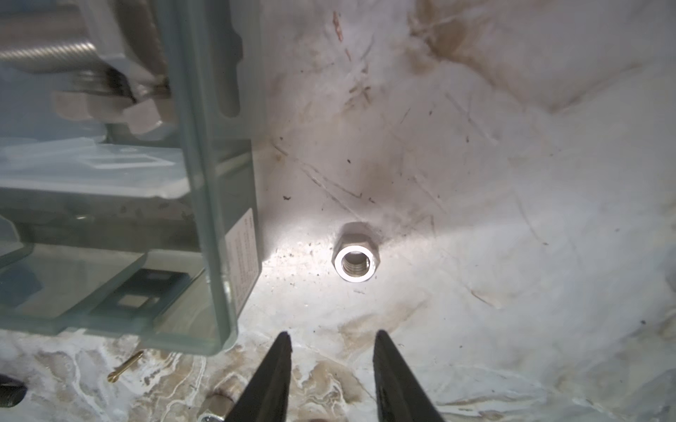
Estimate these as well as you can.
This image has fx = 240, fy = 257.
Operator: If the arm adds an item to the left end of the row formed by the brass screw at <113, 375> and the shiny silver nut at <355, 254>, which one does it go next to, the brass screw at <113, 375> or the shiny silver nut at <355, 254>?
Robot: the brass screw
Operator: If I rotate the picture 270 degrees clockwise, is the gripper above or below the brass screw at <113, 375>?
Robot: above
